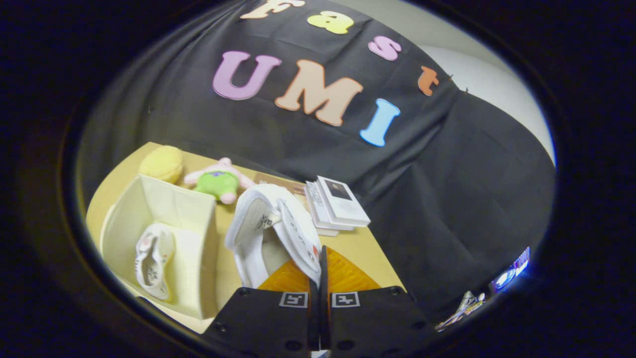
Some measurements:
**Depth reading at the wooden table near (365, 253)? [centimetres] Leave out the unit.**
55.3

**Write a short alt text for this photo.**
A fisheye view of a gripper over a table with shoes, toys and a box, in front of a black cloth with colorful letters.

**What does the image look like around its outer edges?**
Dark, with a fisheye vignette

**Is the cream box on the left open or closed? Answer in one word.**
Open

